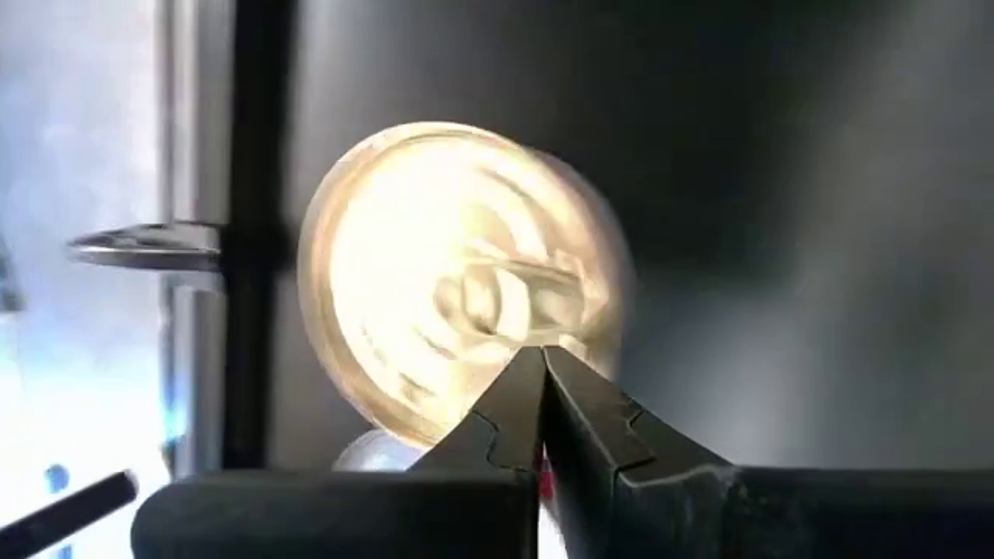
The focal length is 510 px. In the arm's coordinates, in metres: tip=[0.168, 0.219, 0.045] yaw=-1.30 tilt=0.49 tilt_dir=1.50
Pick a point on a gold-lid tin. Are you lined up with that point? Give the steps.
Gold-lid tin: pixel (451, 280)
Where the gripper would land: (610, 315)
Offset right in the picture: about -0.025 m
Offset up in the picture: about 0.017 m
Picture right, in the arm's axes = (cos(yaw), sin(yaw)) = (cos(-1.30), sin(-1.30)) = (0.267, -0.964)
Picture up, in the arm's axes = (-sin(yaw), cos(yaw)) = (0.964, 0.267)
Move = offset right * picture right + offset up * picture up = -0.025 * (0.267, -0.964) + 0.017 * (0.964, 0.267) = (0.010, 0.029) m
Target = tip + move = (0.168, 0.219) + (0.010, 0.029) = (0.178, 0.248) m
Distance to move = sqrt(0.010^2 + 0.029^2) = 0.031 m
Lined up (within 0.02 m)? 0.031 >= 0.02, so no
